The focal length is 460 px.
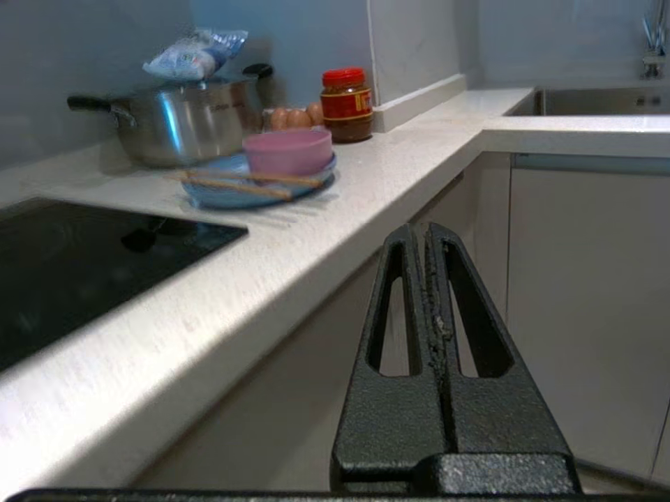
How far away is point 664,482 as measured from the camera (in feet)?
2.948

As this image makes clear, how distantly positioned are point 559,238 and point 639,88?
1.632 ft

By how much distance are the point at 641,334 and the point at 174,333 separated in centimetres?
81.7

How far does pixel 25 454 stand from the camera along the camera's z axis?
0.241 meters

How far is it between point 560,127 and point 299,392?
56.5 centimetres

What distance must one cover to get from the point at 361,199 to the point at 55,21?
0.642 meters

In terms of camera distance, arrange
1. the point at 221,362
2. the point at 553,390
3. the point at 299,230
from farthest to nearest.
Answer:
the point at 553,390
the point at 299,230
the point at 221,362

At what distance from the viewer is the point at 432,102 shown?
3.170ft

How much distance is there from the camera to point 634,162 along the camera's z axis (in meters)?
0.655

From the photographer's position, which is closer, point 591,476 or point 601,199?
point 601,199

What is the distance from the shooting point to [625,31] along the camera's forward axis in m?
1.042

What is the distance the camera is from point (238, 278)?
38.7 cm

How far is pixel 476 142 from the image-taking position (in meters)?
0.712

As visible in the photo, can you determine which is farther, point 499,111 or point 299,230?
point 499,111

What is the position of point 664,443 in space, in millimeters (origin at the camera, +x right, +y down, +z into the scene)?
(675, 395, 854)

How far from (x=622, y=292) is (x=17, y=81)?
41.99 inches

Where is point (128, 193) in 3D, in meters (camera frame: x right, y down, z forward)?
(-0.295, -0.082, 0.673)

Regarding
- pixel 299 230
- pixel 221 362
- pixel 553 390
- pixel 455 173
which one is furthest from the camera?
pixel 553 390

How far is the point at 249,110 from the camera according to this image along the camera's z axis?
2.683 ft

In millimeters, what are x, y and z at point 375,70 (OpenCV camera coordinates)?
(71, -322, 806)

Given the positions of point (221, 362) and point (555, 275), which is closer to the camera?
point (221, 362)

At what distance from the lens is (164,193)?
25.56 inches

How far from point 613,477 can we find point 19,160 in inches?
53.46
